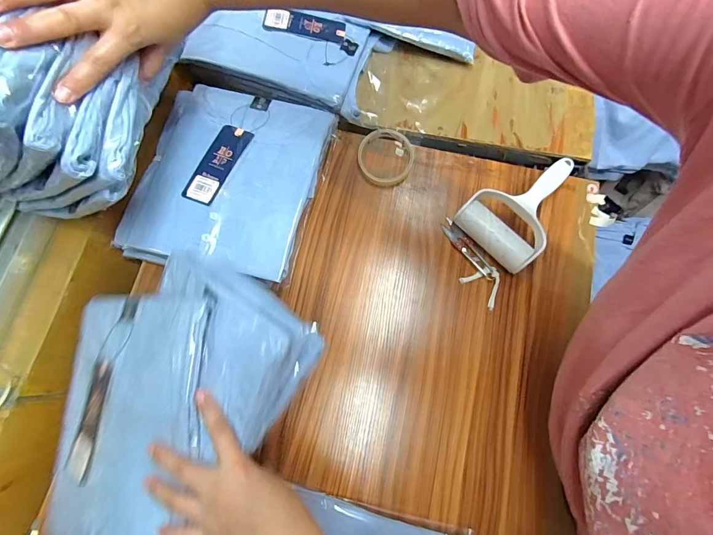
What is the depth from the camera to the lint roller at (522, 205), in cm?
48.8
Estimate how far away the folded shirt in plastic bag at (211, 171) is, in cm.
47.2
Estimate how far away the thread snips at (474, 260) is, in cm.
48.4
